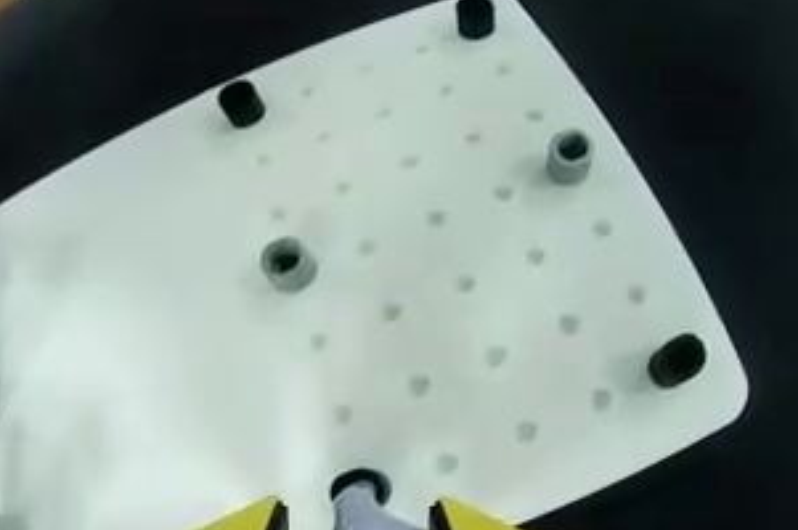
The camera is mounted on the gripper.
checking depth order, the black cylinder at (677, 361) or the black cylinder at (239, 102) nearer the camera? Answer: the black cylinder at (677, 361)
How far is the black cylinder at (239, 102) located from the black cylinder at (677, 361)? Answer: 14.1 centimetres
